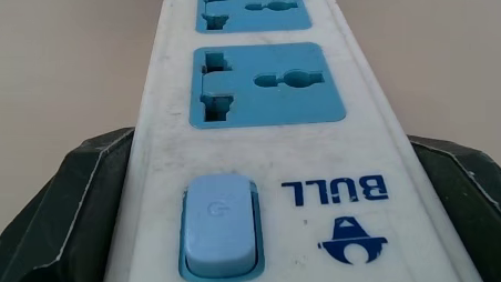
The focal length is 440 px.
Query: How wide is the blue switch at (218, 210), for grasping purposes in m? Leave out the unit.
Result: 0.011
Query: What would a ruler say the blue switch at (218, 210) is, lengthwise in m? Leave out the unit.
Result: 0.017
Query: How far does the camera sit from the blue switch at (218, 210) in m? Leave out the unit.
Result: 0.070
